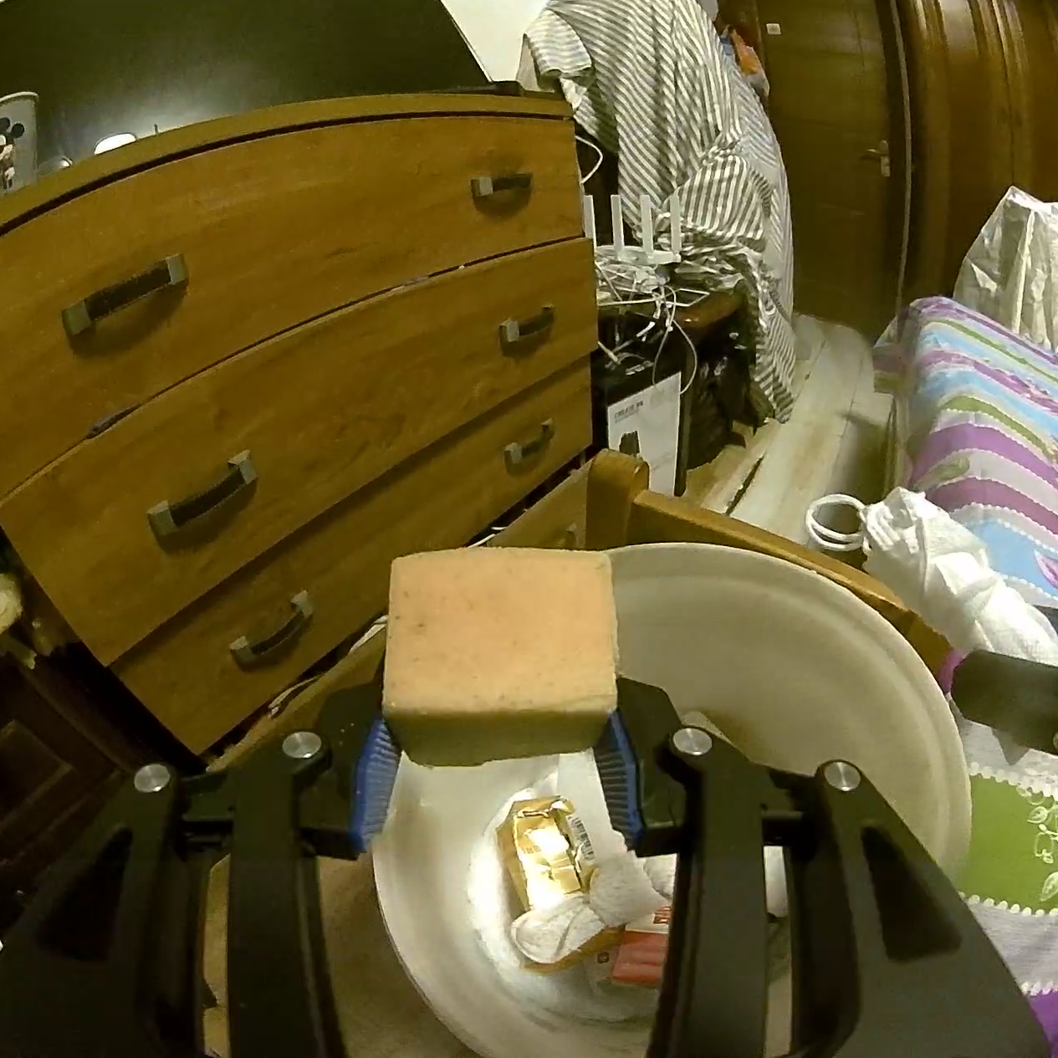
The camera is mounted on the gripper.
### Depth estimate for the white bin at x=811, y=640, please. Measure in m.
Around 0.22 meters.

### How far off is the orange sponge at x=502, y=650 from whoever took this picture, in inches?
It's about 4 inches away.

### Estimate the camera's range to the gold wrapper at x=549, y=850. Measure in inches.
10 inches or so.

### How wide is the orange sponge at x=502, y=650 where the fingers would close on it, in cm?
Close to 4 centimeters.

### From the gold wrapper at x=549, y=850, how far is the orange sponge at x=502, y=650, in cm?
Roughly 22 centimeters.

